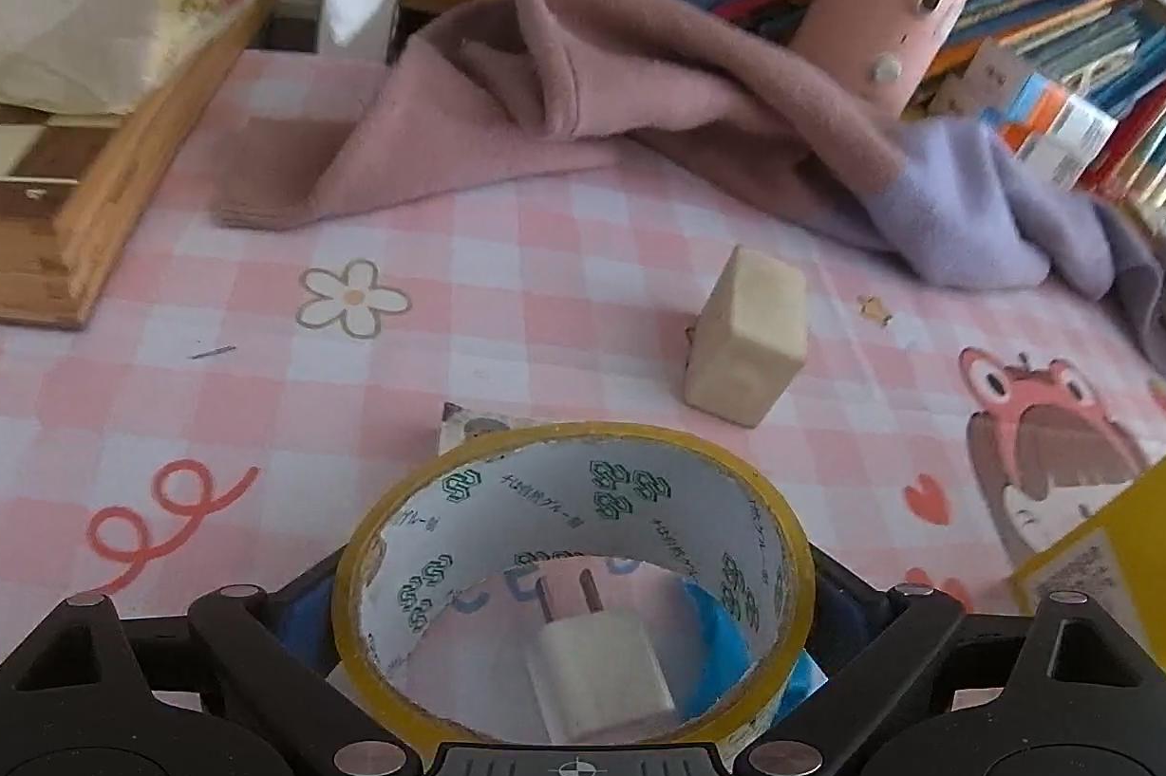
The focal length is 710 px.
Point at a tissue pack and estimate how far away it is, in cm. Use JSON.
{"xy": [74, 10], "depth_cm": 15.2}
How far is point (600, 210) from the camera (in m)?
0.308
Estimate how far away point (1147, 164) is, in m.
0.577
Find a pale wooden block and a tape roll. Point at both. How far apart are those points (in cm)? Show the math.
Pale wooden block: pixel (755, 323), depth ≈ 22.7 cm
Tape roll: pixel (665, 498), depth ≈ 14.4 cm
Difference in the image plane ≈ 5.8 cm
Depth difference = 22.7 − 14.4 = 8.3 cm
Distance = √(difference in the image plane² + depth difference²) = √(5.8² + 8.3²) = 10.1 cm
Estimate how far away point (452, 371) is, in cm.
22.8
